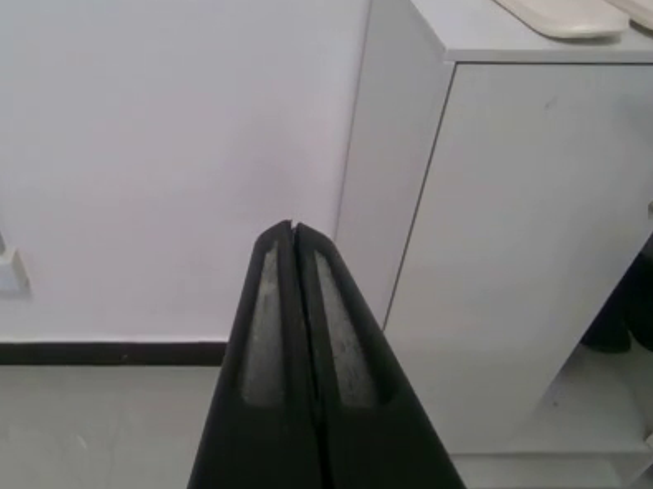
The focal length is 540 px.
The spot at pixel x=285, y=129 lies at roughly 0.849 m from the camera.
The spot at pixel x=215, y=9 lies at roughly 0.722 m from the camera.
The spot at pixel x=615, y=180 lies at roughly 0.595 m from the camera.
The spot at pixel x=480, y=349 lies at roughly 0.764 m from the camera.
The spot at pixel x=584, y=63 lies at roughly 0.501 m from the camera.
The spot at pixel x=286, y=149 lies at roughly 0.873 m from the camera.
The spot at pixel x=90, y=134 is at a depth of 0.807 m.
